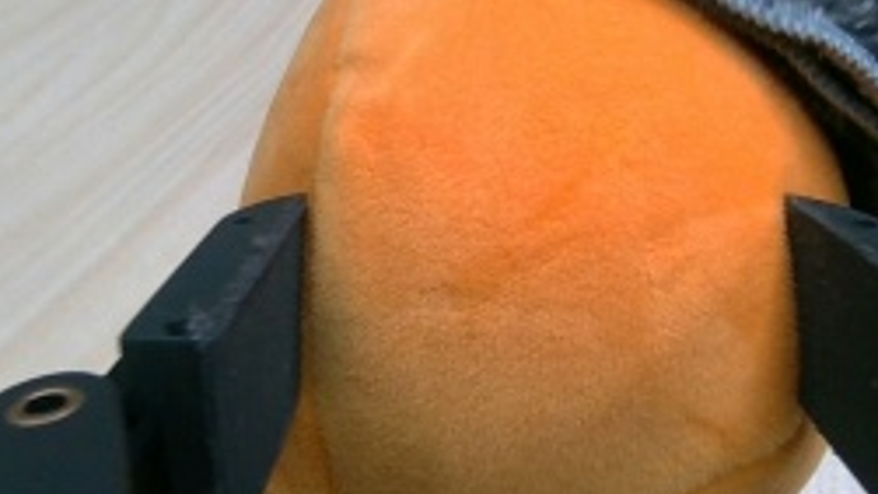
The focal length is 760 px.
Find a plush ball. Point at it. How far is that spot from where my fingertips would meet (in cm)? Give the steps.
Where the fingertips would meet: at (540, 247), depth: about 11.4 cm
Plush ball: at (543, 145), depth: about 8.8 cm
Forward = object depth - fingertip depth = 8.8 - 11.4 = -2.6 cm
Right of the fingertips: about -0.2 cm
Down from the fingertips: about -1.3 cm
Straight-line distance = sqrt(forward^2 + right^2 + down^2) = sqrt((-2.6)^2 + (-0.2)^2 + (-1.3)^2) = 2.9 cm
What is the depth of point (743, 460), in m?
0.089
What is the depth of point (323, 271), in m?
0.087
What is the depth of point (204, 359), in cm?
6.3
